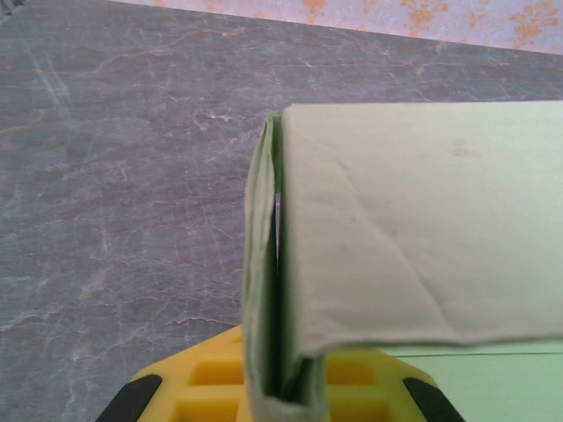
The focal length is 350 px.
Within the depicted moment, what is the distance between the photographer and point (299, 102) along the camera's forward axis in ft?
1.188

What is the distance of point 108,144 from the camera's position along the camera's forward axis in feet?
1.008

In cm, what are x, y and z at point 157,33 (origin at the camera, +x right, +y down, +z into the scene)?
(-15.0, -22.2, 42.7)

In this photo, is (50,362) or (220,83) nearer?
(50,362)

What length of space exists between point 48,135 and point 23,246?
0.118 meters

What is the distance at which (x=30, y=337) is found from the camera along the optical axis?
20.7 cm

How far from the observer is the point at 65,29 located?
42.0cm

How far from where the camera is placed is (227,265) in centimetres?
24.5

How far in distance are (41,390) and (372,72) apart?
421 millimetres

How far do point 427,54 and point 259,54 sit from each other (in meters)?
0.219

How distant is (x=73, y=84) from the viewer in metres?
0.355

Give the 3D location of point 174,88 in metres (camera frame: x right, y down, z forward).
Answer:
(-0.108, -0.130, 0.363)

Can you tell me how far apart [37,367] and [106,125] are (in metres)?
0.212

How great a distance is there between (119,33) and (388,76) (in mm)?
331

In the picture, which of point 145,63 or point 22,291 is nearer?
point 22,291

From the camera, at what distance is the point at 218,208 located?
0.273m

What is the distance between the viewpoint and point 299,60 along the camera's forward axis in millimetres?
411

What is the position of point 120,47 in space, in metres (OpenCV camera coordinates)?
(-0.184, -0.192, 0.402)

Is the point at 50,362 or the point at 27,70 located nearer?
the point at 50,362

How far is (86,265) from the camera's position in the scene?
0.237 meters

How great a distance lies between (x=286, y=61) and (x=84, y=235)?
11.50 inches

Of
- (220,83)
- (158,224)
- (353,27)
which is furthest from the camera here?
(353,27)

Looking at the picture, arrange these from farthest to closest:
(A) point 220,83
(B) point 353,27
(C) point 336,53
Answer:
(B) point 353,27, (C) point 336,53, (A) point 220,83
